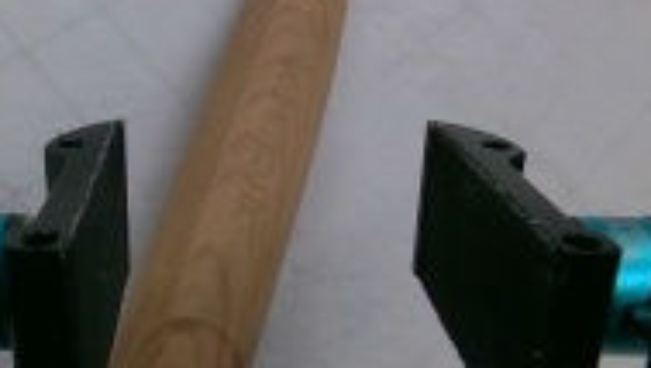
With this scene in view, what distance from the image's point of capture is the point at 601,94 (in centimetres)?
19.6

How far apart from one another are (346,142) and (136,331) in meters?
0.07

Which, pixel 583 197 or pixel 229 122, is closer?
pixel 229 122

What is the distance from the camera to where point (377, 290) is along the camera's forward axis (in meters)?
0.15

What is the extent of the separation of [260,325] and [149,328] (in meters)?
0.03

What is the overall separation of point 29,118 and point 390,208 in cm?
7.5

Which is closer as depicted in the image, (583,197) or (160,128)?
(160,128)

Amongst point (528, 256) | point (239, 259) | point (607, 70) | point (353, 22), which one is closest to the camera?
point (528, 256)

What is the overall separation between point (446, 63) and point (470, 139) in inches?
3.29

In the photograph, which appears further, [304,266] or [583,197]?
[583,197]

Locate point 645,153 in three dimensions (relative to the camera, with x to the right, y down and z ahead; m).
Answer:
(0.075, -0.008, 0.193)

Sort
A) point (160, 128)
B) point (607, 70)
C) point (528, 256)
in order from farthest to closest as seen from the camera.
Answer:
point (607, 70) > point (160, 128) > point (528, 256)

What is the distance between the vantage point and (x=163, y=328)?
0.10 meters

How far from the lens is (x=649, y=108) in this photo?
0.658ft

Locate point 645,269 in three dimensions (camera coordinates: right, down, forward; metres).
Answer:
(0.033, 0.009, 0.086)

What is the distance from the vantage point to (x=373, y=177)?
0.522 ft

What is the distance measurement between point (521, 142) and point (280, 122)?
0.07 m

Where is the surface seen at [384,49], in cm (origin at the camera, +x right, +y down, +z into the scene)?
(1.3, -3.1, 17.5)

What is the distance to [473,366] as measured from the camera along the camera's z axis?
94 mm

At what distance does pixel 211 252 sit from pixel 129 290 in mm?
15

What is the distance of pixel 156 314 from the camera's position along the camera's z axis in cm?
10.8

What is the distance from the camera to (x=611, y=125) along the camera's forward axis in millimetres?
193

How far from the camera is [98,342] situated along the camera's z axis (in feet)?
0.26
